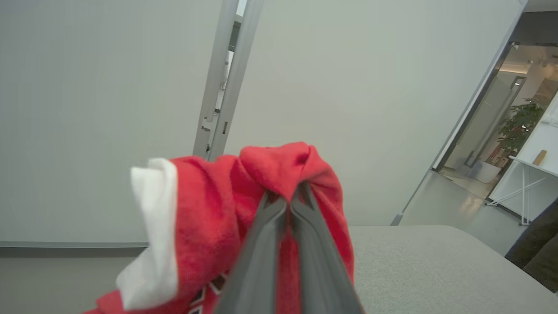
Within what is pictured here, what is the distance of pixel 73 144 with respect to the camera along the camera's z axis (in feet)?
1.611

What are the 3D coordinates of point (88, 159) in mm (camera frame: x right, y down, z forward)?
(-453, 6, 517)

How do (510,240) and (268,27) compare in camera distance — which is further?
(510,240)

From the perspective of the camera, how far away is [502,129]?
361.1cm

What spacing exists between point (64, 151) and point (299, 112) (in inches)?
23.18

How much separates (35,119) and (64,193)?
18.8cm

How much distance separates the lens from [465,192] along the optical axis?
10.790ft

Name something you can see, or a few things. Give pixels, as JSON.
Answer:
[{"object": "clothing", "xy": [204, 212]}]

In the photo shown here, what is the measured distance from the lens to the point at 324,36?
579 millimetres

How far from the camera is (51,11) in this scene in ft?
1.246

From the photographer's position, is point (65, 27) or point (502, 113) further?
point (502, 113)

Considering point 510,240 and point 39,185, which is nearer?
point 39,185

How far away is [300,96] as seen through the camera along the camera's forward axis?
63.5 cm

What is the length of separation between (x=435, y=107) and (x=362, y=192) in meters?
0.435

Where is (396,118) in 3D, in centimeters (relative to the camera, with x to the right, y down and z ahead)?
(43.3, -14.1, 80.3)

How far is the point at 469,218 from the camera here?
2750 mm

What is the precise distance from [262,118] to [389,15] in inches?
18.24

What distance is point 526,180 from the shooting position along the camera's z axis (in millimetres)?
2409
